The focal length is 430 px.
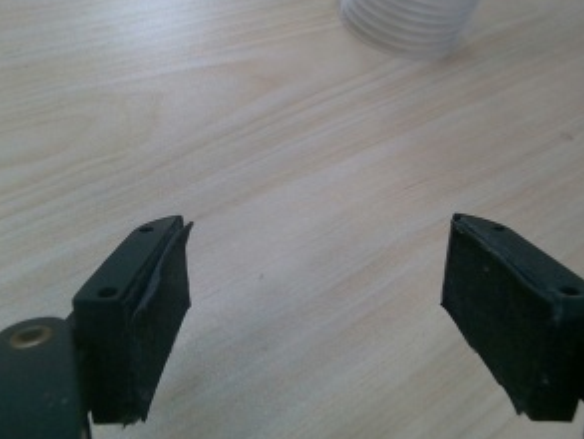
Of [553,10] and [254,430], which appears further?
[553,10]

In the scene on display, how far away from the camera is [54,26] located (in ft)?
0.64

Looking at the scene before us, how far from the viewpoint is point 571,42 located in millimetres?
269

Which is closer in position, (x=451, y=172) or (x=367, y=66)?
(x=451, y=172)

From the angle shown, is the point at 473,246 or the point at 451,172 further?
the point at 451,172

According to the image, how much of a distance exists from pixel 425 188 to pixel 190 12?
14.5cm

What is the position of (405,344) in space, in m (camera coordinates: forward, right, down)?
(0.149, 0.039, 0.042)

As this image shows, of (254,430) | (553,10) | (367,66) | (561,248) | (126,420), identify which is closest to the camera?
(126,420)

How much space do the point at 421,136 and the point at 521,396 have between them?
0.474 ft

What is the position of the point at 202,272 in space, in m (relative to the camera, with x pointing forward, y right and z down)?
(0.148, -0.031, 0.018)

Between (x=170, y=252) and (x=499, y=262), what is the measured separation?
6.3 centimetres

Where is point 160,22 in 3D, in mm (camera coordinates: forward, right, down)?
(209, -65, -97)

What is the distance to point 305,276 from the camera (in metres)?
0.15

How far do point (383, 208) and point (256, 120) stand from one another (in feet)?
0.22

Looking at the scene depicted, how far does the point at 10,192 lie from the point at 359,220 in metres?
0.13

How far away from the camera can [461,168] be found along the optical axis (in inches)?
7.72

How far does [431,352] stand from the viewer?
149mm

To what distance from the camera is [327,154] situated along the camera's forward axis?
0.19 metres

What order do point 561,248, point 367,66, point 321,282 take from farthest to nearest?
point 367,66
point 561,248
point 321,282

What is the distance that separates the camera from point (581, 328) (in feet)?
0.23

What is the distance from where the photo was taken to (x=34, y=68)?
0.590ft

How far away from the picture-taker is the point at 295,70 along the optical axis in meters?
0.21
